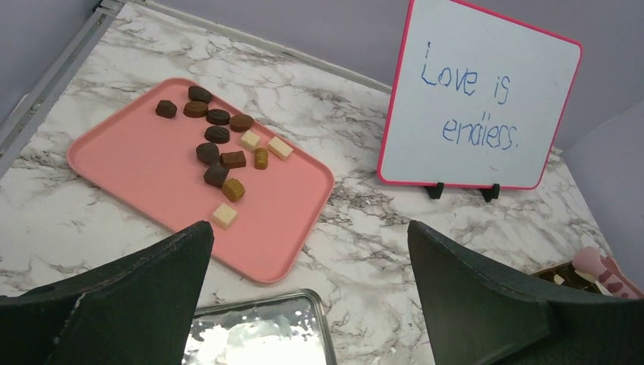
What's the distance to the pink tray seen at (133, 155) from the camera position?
425 millimeters

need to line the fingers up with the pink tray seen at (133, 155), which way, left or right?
Left

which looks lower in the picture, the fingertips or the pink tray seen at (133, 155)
The fingertips

